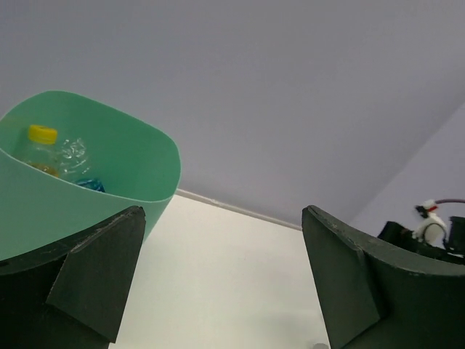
Operator: Is the bottle near (38, 154) closer to the image's right edge than to its left edge?
Robot: no
Operator: Could a small rightward step, from the camera's view, help line the gripper up with the bottle near (38, 154)?
Robot: no
